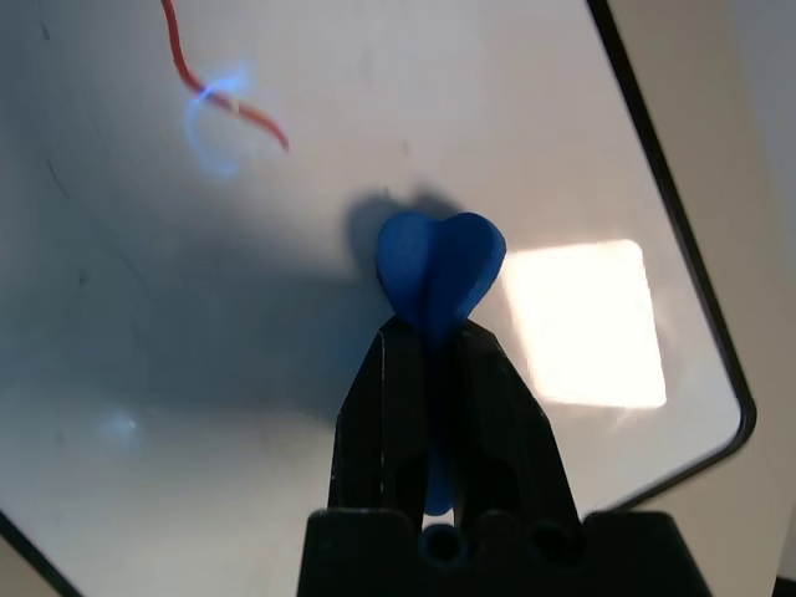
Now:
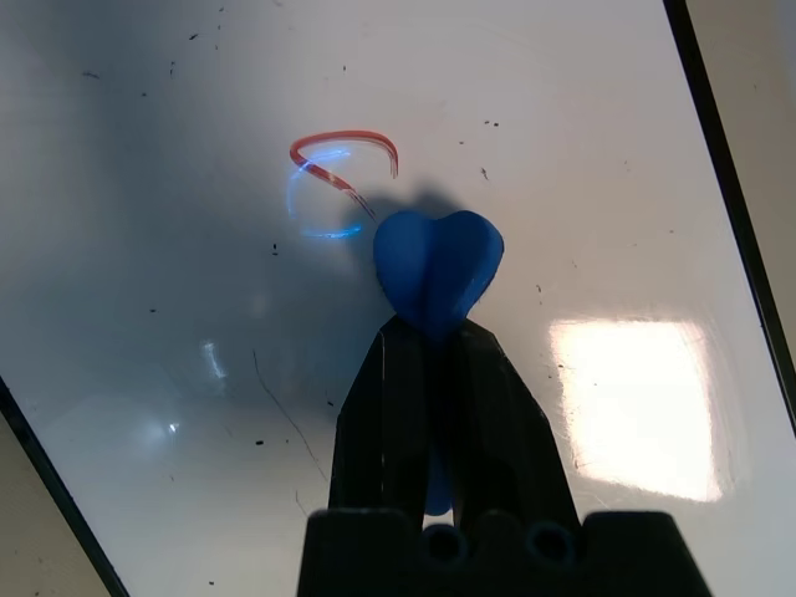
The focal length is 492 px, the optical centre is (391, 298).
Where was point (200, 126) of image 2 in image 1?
out of view
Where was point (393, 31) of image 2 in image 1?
out of view
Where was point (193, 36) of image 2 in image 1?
out of view
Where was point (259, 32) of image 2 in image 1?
out of view
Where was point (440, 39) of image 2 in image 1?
out of view
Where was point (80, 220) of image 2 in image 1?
out of view
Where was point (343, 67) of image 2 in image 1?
out of view
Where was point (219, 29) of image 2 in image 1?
out of view
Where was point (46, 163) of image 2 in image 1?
out of view
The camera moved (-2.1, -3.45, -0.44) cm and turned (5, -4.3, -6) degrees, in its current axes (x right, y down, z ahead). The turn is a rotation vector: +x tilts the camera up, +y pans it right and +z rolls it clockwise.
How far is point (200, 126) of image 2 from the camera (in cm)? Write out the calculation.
In image 1: out of view, so can't triangulate
Depth ≈ 12.6 cm
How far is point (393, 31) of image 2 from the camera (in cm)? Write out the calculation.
In image 1: out of view, so can't triangulate
Depth ≈ 12.4 cm
